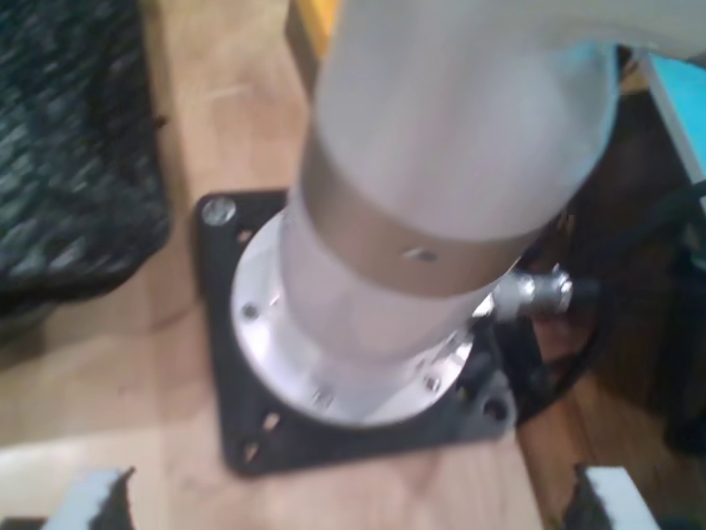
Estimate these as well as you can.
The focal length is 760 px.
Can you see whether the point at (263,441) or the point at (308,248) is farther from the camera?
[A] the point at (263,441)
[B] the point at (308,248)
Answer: A
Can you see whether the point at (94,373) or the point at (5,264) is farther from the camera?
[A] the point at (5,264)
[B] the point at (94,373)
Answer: B
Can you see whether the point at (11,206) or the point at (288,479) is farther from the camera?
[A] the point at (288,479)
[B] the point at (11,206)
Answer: A
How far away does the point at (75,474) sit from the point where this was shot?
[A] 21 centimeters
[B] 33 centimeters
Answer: B
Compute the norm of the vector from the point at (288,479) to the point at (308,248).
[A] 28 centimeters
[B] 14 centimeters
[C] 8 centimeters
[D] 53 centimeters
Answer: B
